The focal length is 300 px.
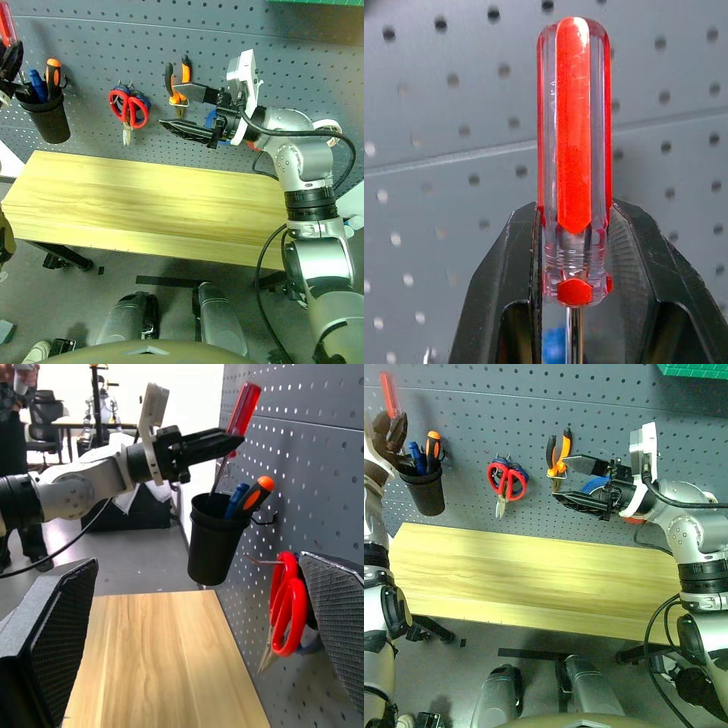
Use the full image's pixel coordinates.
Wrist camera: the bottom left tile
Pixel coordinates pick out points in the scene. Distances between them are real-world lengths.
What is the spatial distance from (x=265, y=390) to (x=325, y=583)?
0.39 meters

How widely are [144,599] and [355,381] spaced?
53.8 centimetres

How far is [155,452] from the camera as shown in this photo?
0.34 metres

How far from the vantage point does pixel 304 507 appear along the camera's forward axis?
332 mm

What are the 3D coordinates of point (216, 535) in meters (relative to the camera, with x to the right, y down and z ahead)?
(0.043, -0.013, 0.381)

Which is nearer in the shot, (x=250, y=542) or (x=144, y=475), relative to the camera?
(x=144, y=475)

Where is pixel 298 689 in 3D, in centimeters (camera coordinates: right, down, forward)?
(13.1, 16.2, 34.0)

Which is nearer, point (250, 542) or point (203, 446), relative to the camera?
point (203, 446)

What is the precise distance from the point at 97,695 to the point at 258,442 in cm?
44.2

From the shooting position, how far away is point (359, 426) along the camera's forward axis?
24.7 centimetres

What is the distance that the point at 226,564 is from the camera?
0.42m

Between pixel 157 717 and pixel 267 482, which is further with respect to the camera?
pixel 157 717

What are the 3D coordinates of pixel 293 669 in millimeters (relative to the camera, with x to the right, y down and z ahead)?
(130, 145, 352)

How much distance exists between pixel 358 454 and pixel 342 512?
0.170ft

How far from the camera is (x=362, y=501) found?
25.0 centimetres

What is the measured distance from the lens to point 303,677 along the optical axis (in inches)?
12.88

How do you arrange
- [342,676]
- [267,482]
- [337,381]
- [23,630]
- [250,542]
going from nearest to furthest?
1. [23,630]
2. [342,676]
3. [337,381]
4. [267,482]
5. [250,542]

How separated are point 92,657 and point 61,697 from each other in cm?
47.7

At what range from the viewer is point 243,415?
0.34 metres

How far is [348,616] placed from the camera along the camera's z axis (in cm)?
7.9

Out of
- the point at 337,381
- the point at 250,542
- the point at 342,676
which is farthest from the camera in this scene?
the point at 250,542

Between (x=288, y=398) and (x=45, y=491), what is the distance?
0.979ft

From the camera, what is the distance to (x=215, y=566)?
0.42 metres
